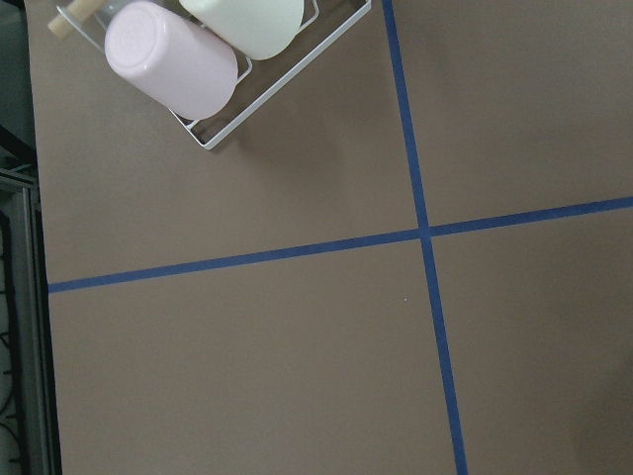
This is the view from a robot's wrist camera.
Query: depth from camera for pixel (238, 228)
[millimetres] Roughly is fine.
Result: 470 mm
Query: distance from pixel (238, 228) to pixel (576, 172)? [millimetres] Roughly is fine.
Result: 330 mm
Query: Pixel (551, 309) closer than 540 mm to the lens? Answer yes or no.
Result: yes
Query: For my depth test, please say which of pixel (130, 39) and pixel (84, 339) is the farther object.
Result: pixel (84, 339)
